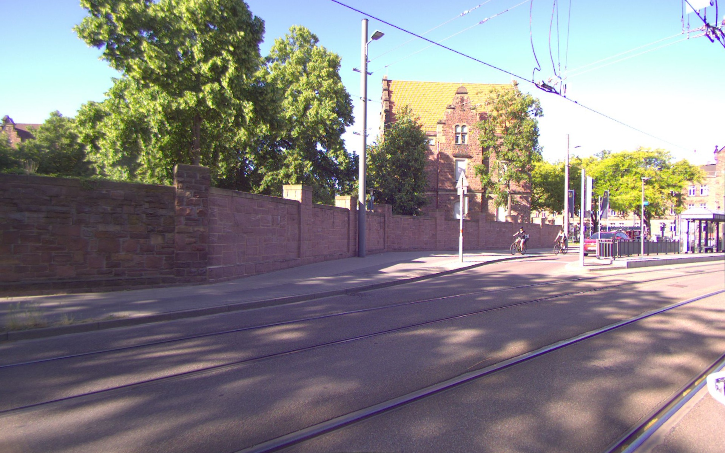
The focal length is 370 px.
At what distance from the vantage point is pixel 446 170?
142ft

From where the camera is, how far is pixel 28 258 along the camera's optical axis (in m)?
7.39

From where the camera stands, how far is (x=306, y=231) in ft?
43.6

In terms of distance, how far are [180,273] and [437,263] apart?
9.35 m

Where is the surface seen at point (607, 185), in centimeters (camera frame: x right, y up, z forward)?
(3339, 573, 5130)

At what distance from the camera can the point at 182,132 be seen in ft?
57.7

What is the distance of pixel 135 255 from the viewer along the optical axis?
8366mm

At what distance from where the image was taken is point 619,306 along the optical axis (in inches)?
296

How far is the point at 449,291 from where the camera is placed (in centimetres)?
927

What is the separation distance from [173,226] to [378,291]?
5.04 m

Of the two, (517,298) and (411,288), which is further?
(411,288)

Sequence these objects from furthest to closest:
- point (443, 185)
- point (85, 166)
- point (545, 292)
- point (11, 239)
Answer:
point (85, 166), point (443, 185), point (545, 292), point (11, 239)

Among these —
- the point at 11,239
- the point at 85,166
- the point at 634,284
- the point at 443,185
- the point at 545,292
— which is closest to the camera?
the point at 11,239

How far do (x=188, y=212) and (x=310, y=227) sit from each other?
544cm

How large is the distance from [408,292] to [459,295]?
122 cm

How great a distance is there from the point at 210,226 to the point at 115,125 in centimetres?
885

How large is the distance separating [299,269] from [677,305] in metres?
9.35

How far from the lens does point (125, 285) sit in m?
8.21

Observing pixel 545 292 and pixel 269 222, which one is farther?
pixel 269 222

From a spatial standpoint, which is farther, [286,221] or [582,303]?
[286,221]

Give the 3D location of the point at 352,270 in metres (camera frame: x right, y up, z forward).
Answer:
(-0.40, -1.25, 11.76)

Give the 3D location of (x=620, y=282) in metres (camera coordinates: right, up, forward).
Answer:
(7.71, -1.54, 11.24)

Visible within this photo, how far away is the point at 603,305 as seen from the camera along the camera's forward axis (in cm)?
756
